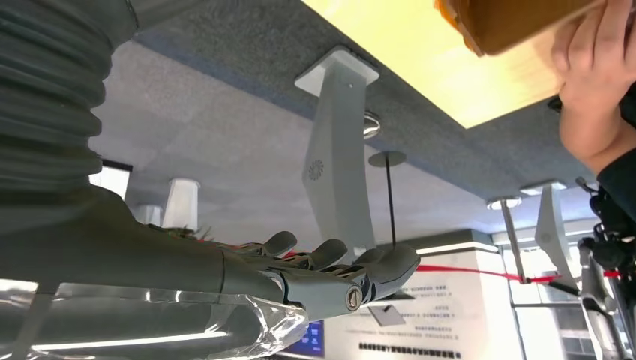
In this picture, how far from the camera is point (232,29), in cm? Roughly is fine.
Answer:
It's 115 cm away.
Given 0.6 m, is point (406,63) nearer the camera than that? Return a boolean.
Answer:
True
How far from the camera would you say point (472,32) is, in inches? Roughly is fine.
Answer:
I'd say 8 in.
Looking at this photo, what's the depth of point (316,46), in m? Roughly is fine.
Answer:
Close to 1.21 m.
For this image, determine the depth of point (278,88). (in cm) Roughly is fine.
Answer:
Around 144 cm.
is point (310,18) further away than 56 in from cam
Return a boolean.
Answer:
False
